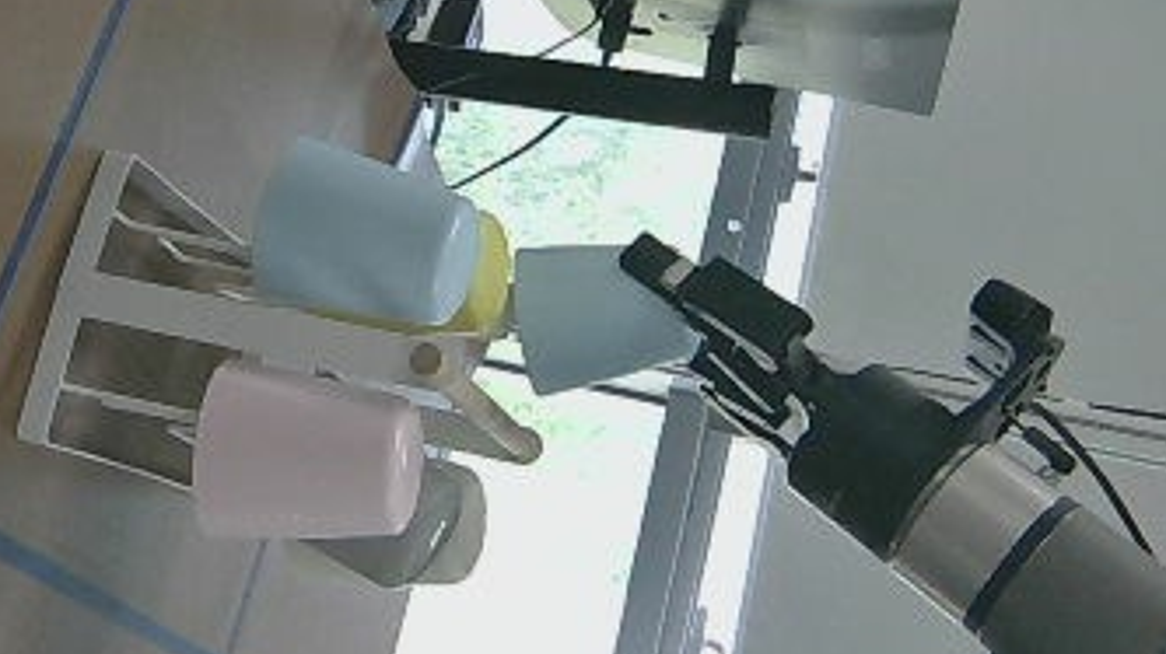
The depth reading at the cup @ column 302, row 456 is 0.66 metres.
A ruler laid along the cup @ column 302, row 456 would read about 0.09 metres.
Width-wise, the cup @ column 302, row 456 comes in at 0.06 metres.
